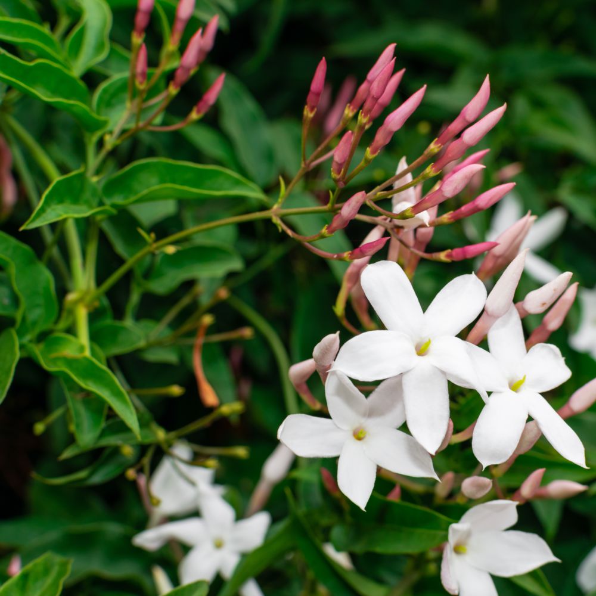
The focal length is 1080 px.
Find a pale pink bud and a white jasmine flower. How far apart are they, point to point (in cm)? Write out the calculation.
Pale pink bud: pixel (467, 113), depth ≈ 14.0 cm
White jasmine flower: pixel (417, 345), depth ≈ 13.6 cm
Offset in the image plane ≈ 3.1 cm
Depth offset = 14.0 − 13.6 = 0.4 cm
Distance = √(offset in the image plane² + depth offset²) = √(3.1² + 0.4²) = 3.1 cm
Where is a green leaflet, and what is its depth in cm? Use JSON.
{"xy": [174, 182], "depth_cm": 15.4}
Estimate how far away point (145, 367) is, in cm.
19.5
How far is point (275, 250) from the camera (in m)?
0.20
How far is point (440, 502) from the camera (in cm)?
15.3
